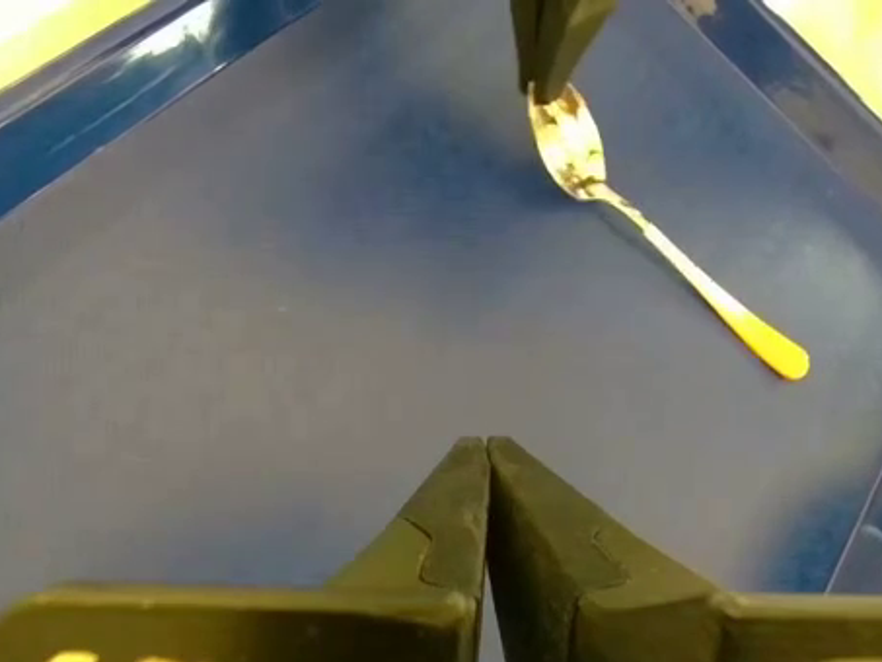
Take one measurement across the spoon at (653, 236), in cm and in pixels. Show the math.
Actual size ≈ 14.9 cm
Edges: (529, 95), (767, 365)
Size in the image = sqrt((767 - 529)^2 + (365 - 95)^2) = 360 px
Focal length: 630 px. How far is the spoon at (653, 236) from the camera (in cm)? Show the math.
Depth = focal length * actual size / size in the image = 630 * 14.9 / 360 = 26.1 cm
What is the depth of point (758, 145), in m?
0.30
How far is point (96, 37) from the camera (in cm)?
19.4
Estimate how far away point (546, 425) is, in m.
0.23
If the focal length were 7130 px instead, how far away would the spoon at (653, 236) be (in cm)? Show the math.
Depth = focal length * actual size / size in the image = 7130 * 14.9 / 360 = 295.1 cm
